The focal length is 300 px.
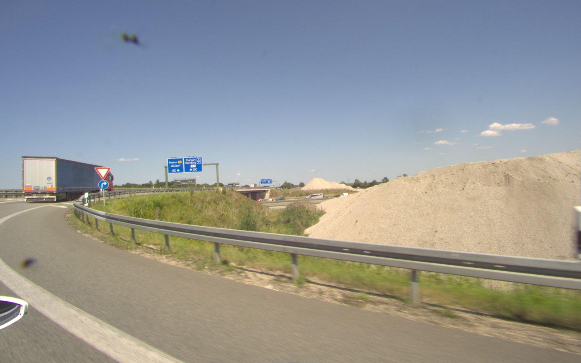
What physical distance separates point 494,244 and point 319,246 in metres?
16.7

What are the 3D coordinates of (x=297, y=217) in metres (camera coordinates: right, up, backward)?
(1.21, -5.75, -57.51)

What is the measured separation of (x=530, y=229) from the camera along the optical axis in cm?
2147

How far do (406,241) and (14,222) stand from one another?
25.4 metres

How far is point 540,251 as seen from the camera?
19.9 metres

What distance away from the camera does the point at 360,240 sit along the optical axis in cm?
2912

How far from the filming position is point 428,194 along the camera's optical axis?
2913 centimetres

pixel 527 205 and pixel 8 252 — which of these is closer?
pixel 8 252

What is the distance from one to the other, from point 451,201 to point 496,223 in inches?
169

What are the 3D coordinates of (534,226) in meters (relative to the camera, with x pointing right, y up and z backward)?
(17.70, -2.77, -21.61)

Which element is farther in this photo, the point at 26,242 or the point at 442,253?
the point at 442,253

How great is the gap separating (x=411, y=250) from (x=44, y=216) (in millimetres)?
24609

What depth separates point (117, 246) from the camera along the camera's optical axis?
789 centimetres

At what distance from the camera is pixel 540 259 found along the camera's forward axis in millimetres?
19493

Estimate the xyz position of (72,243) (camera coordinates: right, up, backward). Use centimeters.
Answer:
(-603, -151, -820)

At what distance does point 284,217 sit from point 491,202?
149 ft

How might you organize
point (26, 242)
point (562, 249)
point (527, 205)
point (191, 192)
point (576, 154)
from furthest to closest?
point (191, 192)
point (576, 154)
point (527, 205)
point (562, 249)
point (26, 242)

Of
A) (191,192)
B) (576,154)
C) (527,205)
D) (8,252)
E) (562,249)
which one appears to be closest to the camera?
(8,252)

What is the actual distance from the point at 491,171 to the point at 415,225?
360 inches

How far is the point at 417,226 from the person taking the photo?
1036 inches

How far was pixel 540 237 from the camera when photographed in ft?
68.0

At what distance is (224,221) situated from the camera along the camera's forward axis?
48.2 meters

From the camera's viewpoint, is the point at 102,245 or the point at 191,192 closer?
the point at 102,245
